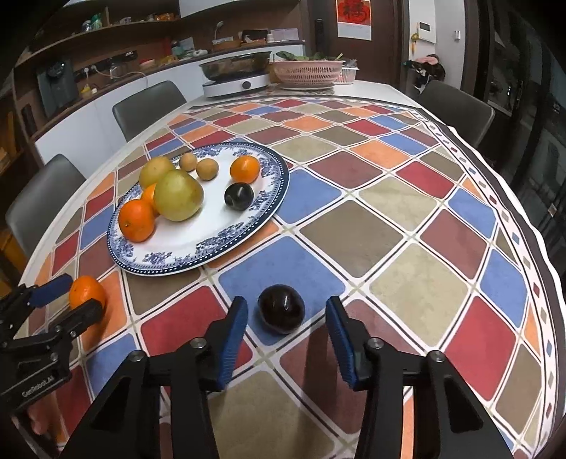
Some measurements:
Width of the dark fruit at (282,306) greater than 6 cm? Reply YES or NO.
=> NO
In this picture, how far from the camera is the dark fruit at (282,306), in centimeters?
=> roughly 11.6 cm
